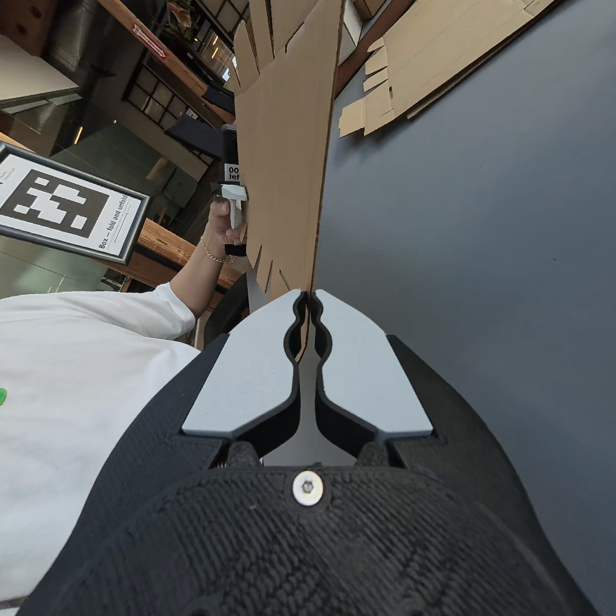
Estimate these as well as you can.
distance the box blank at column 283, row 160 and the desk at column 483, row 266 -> 0.167 meters
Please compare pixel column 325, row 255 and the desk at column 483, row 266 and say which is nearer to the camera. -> the desk at column 483, row 266
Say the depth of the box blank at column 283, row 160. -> 0.180 meters
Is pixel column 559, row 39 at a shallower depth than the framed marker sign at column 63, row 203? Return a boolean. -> true
